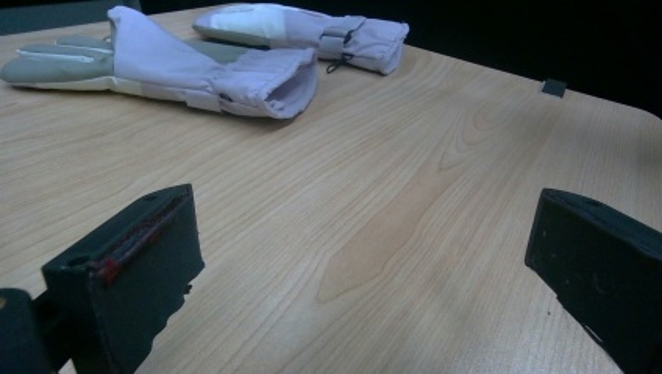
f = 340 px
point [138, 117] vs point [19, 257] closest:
point [19, 257]
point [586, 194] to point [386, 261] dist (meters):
0.15
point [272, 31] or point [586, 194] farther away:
point [272, 31]
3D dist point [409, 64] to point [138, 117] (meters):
0.29
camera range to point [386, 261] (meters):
0.16
